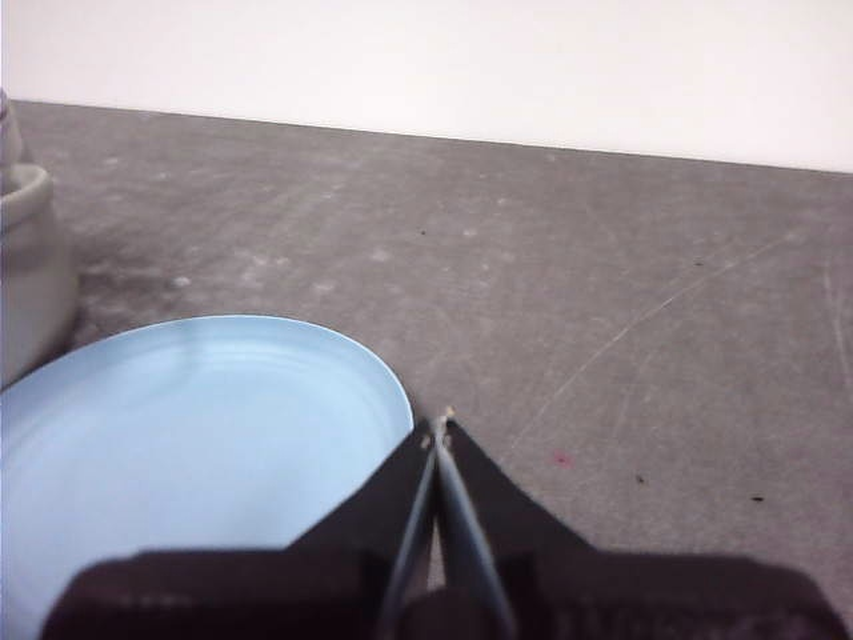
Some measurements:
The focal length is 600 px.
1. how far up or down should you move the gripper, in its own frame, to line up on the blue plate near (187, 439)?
Down by 3.6 inches.
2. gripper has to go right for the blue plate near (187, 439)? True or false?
False.
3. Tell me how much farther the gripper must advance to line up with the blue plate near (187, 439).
5.6 inches.
